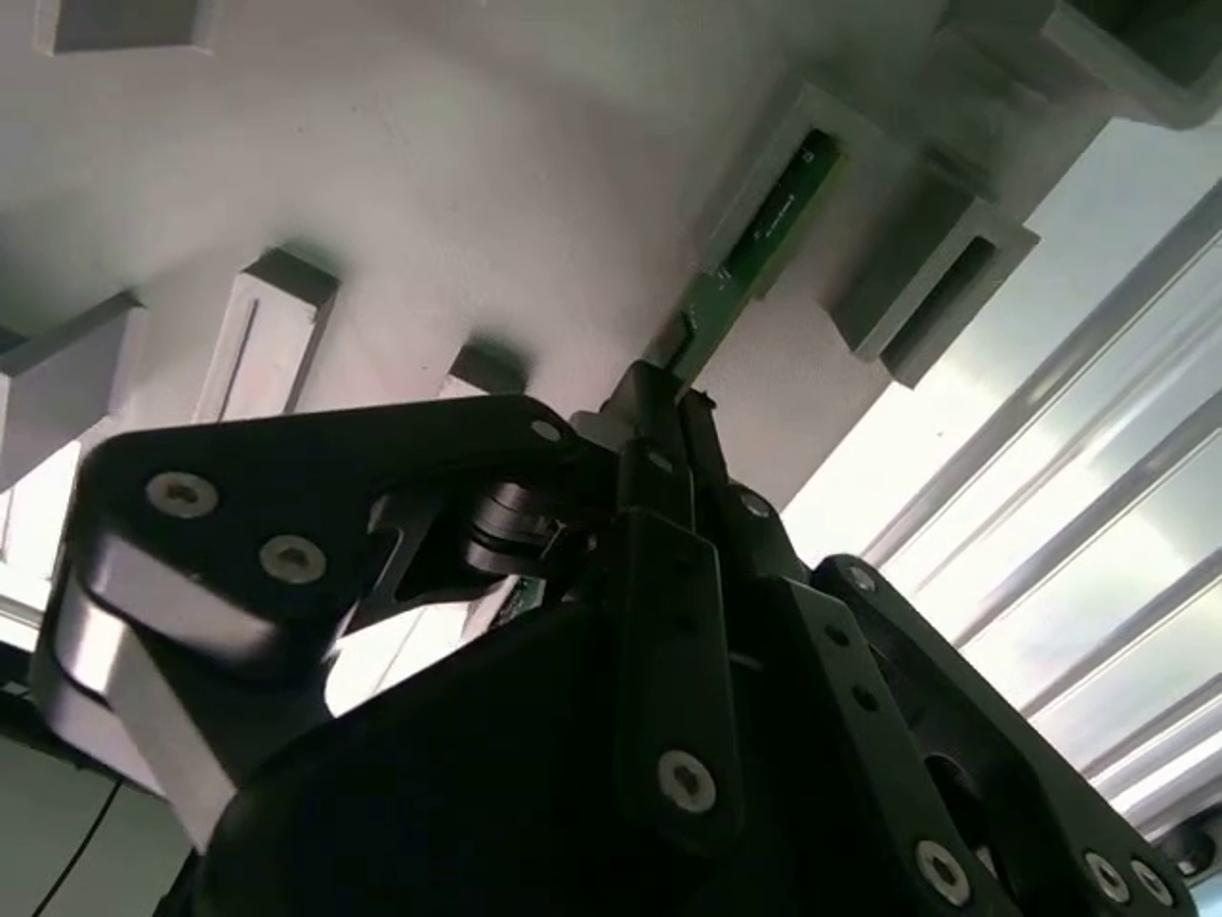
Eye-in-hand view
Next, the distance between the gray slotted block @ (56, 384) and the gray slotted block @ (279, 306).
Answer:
49 mm
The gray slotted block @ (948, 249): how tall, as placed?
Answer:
26 mm
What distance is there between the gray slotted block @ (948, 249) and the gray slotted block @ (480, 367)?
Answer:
99 mm
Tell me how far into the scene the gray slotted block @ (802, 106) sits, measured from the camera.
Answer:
124 mm
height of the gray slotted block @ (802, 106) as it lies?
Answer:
26 mm
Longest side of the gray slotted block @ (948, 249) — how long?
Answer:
35 mm
